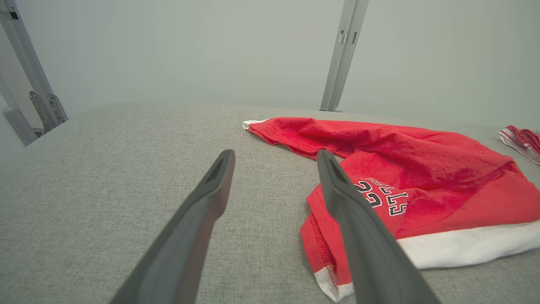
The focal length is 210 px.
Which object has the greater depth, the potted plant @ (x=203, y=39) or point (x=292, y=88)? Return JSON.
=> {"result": null}
